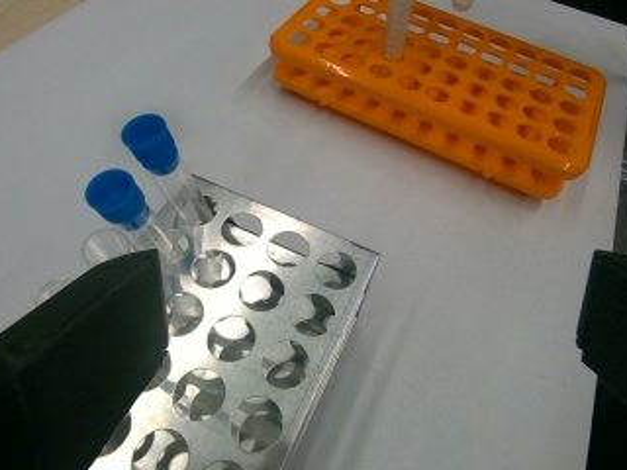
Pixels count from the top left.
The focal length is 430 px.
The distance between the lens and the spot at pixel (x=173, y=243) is 18.9 centimeters.
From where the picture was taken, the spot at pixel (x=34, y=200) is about 28.5 centimeters away.
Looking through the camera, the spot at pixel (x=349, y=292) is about 18.2 centimeters away.
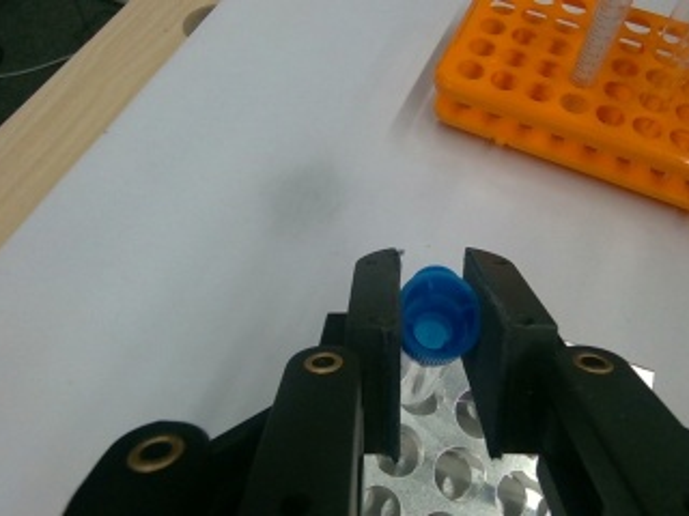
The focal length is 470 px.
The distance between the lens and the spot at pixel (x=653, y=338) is 25.4 centimeters.
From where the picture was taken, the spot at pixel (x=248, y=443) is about 6.9 centimeters away.
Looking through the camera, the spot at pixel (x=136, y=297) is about 28.9 centimeters away.
